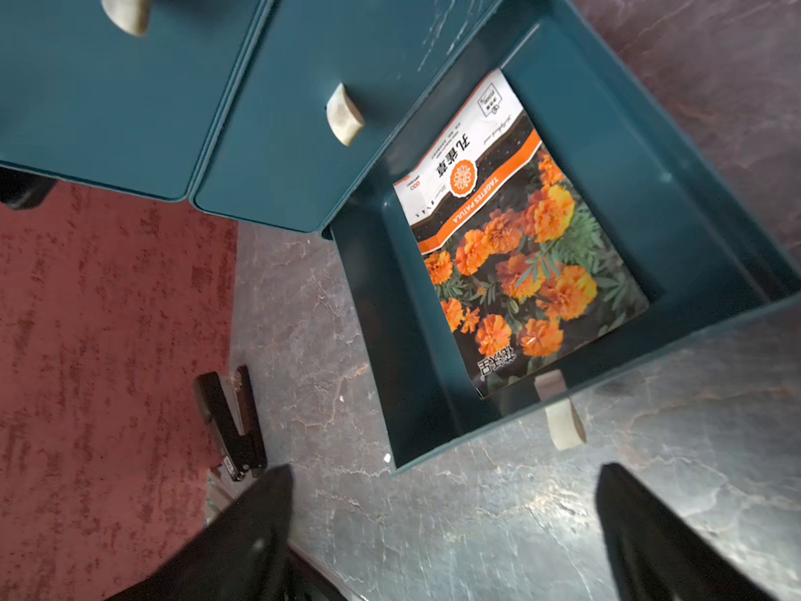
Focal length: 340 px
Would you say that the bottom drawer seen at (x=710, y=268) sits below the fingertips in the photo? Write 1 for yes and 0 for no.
0
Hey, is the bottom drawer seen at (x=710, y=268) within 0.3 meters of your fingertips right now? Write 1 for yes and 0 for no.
1
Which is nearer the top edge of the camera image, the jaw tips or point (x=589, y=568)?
the jaw tips
